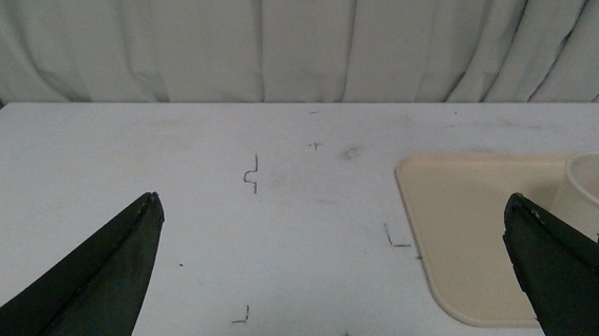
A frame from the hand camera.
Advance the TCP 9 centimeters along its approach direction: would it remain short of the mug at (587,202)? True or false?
true
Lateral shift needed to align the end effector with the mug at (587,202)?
right by 23.8 centimeters
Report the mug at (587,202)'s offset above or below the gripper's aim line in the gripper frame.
down by 16.8 centimeters
